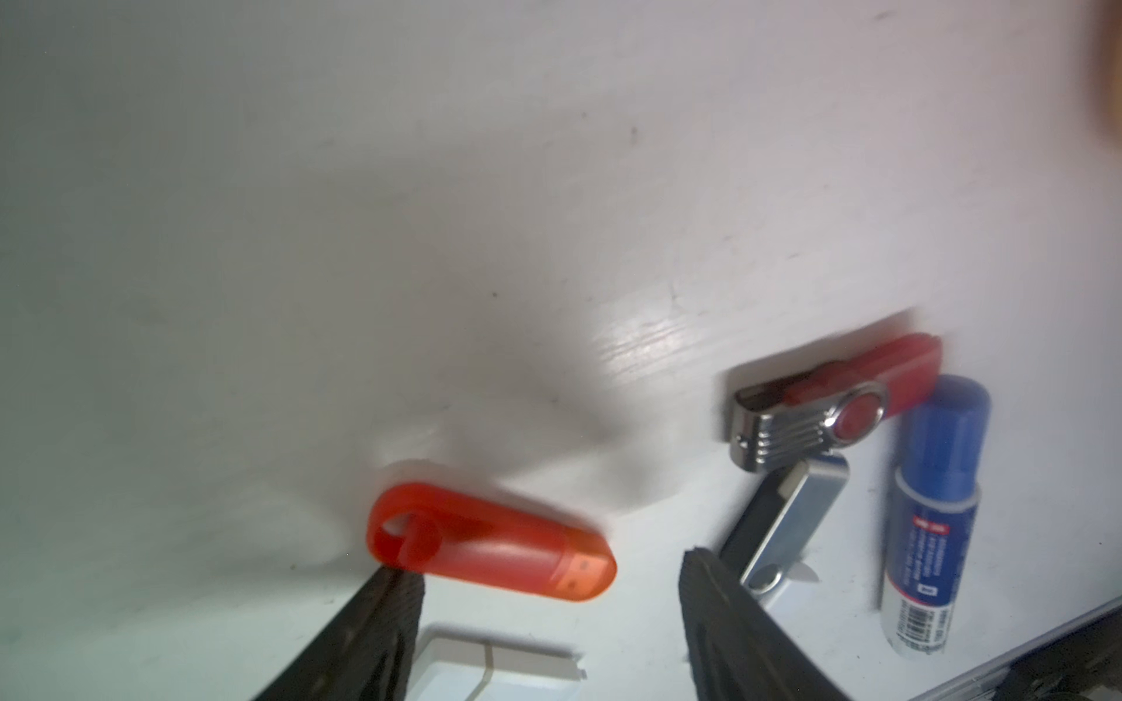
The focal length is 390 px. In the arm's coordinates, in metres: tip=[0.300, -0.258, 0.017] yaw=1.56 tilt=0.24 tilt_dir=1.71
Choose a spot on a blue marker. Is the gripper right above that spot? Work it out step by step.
Blue marker: pixel (935, 503)
Going straight down, the gripper lands at: (557, 565)
Error right in the image ≈ 0.113 m
Error up in the image ≈ -0.004 m
Image right, in the arm's axes = (cos(yaw), sin(yaw)) = (cos(1.56), sin(1.56)) = (0.011, 1.000)
Image up, in the arm's axes = (-sin(yaw), cos(yaw)) = (-1.000, 0.011)
Move = error right × image right + error up × image up = 0.113 × (0.011, 1.000) + (-0.004) × (-1.000, 0.011) = (0.005, 0.113) m
New position = tip + move = (0.300, -0.258) + (0.005, 0.113) = (0.305, -0.145) m
Length of the move = √(0.005² + 0.113²) = 0.113 m
Lined up (within 0.02 m)? 0.113 ≥ 0.02, so no
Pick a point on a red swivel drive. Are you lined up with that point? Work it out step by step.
Red swivel drive: pixel (838, 406)
Going straight down, the gripper lands at: (557, 565)
Error right in the image ≈ 0.068 m
Error up in the image ≈ 0.034 m
Image right, in the arm's axes = (cos(yaw), sin(yaw)) = (cos(1.56), sin(1.56)) = (0.011, 1.000)
Image up, in the arm's axes = (-sin(yaw), cos(yaw)) = (-1.000, 0.011)
Move = error right × image right + error up × image up = 0.068 × (0.011, 1.000) + 0.034 × (-1.000, 0.011) = (-0.033, 0.068) m
New position = tip + move = (0.300, -0.258) + (-0.033, 0.068) = (0.267, -0.190) m
Length of the move = √((-0.033)² + 0.068²) = 0.076 m
Lined up (within 0.02 m)? 0.076 ≥ 0.02, so no
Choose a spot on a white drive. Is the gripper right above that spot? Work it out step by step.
White drive: pixel (497, 673)
Going straight down, the gripper lands at: (557, 565)
Error right in the image ≈ -0.018 m
Error up in the image ≈ -0.043 m
Image right, in the arm's axes = (cos(yaw), sin(yaw)) = (cos(1.56), sin(1.56)) = (0.011, 1.000)
Image up, in the arm's axes = (-sin(yaw), cos(yaw)) = (-1.000, 0.011)
Move = error right × image right + error up × image up = -0.018 × (0.011, 1.000) + (-0.043) × (-1.000, 0.011) = (0.043, -0.018) m
New position = tip + move = (0.300, -0.258) + (0.043, -0.018) = (0.343, -0.276) m
Length of the move = √(0.043² + (-0.018)²) = 0.047 m
Lined up (within 0.02 m)? 0.047 ≥ 0.02, so no
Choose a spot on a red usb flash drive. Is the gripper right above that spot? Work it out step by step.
Red usb flash drive: pixel (485, 541)
Going straight down, the gripper lands at: (557, 565)
Error right in the image ≈ -0.016 m
Error up in the image ≈ 0.011 m
Image right, in the arm's axes = (cos(yaw), sin(yaw)) = (cos(1.56), sin(1.56)) = (0.011, 1.000)
Image up, in the arm's axes = (-sin(yaw), cos(yaw)) = (-1.000, 0.011)
Move = error right × image right + error up × image up = -0.016 × (0.011, 1.000) + 0.011 × (-1.000, 0.011) = (-0.011, -0.016) m
New position = tip + move = (0.300, -0.258) + (-0.011, -0.016) = (0.289, -0.274) m
Length of the move = √((-0.011)² + (-0.016)²) = 0.019 m
Lined up (within 0.02 m)? 0.019 < 0.02, so yes
